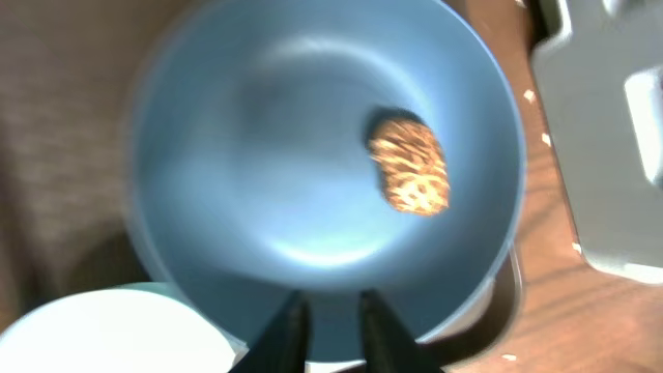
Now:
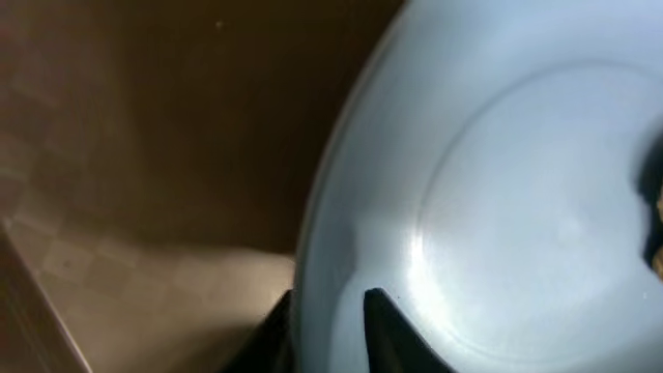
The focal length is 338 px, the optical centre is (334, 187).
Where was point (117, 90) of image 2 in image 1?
[76, 79]
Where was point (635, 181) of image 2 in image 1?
[365, 139]
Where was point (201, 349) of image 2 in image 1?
[106, 233]
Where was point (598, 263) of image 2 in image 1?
[350, 188]
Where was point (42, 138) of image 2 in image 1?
[33, 101]
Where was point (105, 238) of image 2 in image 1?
[58, 158]
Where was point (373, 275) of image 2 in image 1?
[199, 175]
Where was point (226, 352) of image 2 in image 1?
[121, 236]
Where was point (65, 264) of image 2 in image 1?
[32, 172]
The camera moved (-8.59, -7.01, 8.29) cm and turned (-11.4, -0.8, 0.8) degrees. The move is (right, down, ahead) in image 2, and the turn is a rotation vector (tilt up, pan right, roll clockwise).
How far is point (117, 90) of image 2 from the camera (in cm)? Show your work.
Match in image 1: (76, 79)
Lens distortion: small
Without the rotation = (76, 79) rotated by (11.4, 0.8, -0.8) degrees = (59, 5)
Parallax in y = 5 − 90 = -85 px
Pixels from centre = 5 − 187 = -182 px
Depth = (focal length × move down − pixels from centre × move ahead) / parallax = (338 × (-7.01) − (-182) × 8.29) / (-85) = (-2369.38 − (-1508.78)) / (-85) = -860.6 / (-85) = 10.1 cm
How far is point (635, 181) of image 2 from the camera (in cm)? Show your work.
Match in image 1: (365, 139)
Lens distortion: small
Without the rotation = (365, 139) rotated by (11.4, 0.8, -0.8) degrees = (370, 67)
Parallax in x = 370 − 635 = -265 px
Pixels from centre = 370 − 334 = 36 px
Depth = (focal length × move right − pixels from centre × move ahead) / parallax = (338 × (-8.59) − 36 × 8.29) / (-265) = (-2903.42 − 298.44) / (-265) = -3201.86 / (-265) = 12.1 cm
